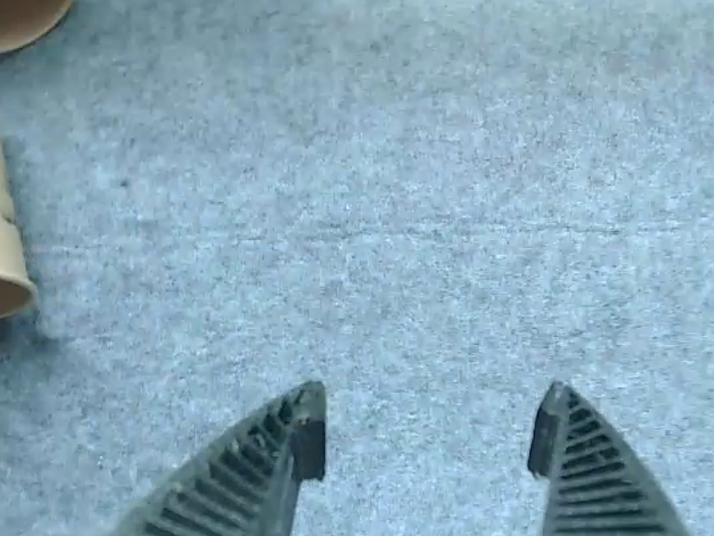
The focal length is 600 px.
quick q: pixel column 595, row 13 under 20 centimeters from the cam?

No.

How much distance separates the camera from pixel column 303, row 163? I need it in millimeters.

Roughly 301 millimeters.

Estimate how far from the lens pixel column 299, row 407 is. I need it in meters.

The camera is 0.113 meters from pixel column 299, row 407.

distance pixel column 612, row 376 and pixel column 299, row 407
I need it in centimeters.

My estimate is 23.9 centimeters.

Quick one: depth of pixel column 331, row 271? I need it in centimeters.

Close to 29.3 centimeters.

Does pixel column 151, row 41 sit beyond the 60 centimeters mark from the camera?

No.

